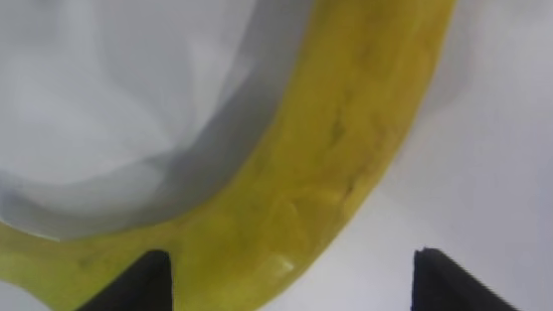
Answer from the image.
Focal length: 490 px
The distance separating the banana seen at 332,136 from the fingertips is 38 millimetres.
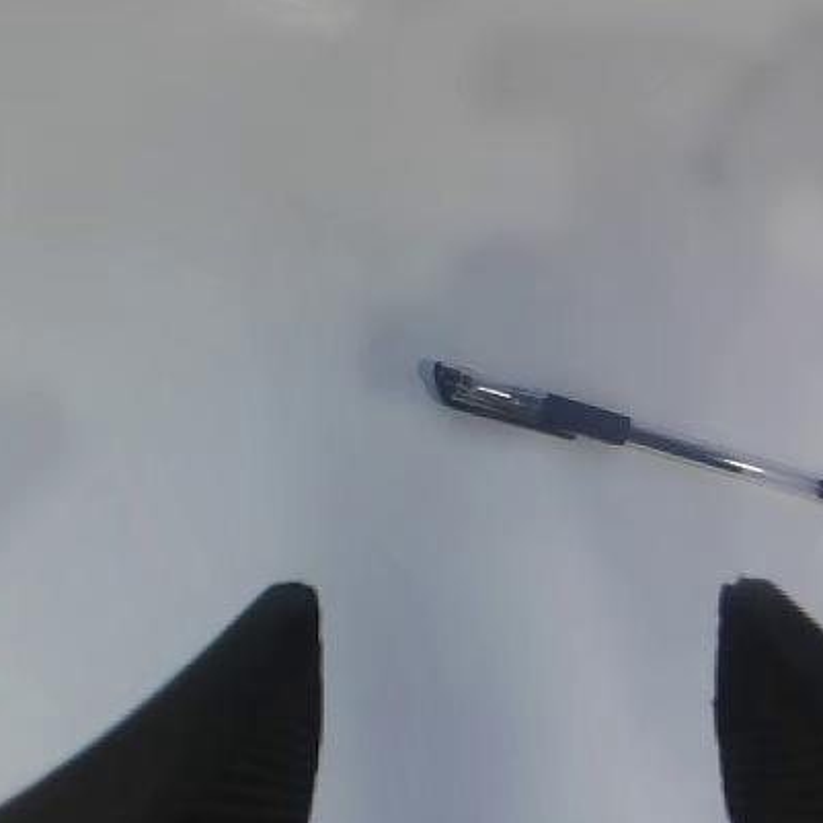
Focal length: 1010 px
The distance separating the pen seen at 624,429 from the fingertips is 218 millimetres.
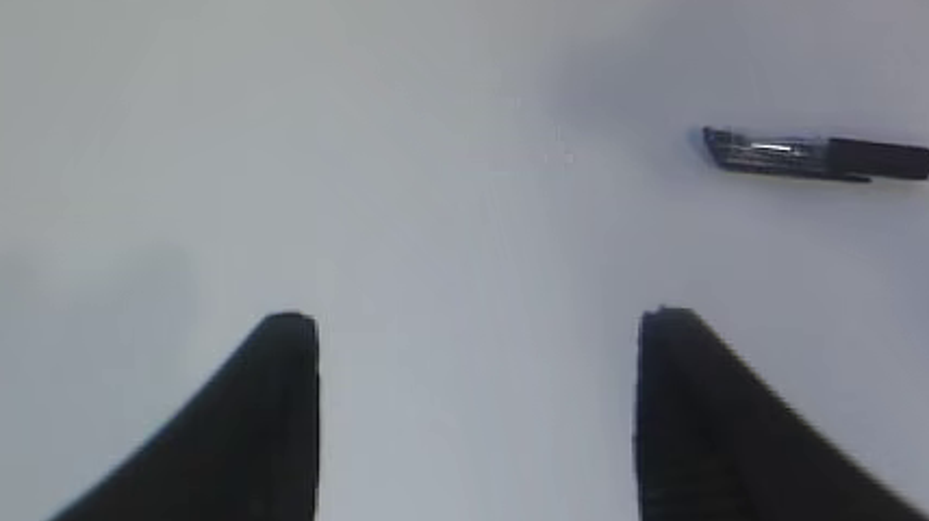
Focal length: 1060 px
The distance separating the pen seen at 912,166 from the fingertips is 251 millimetres.
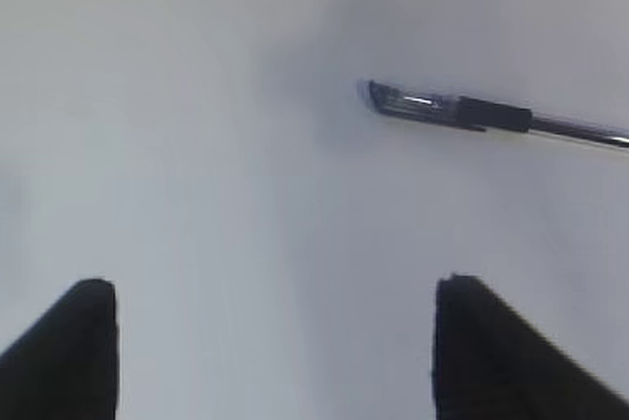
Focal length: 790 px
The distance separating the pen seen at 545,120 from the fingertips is 246 millimetres.
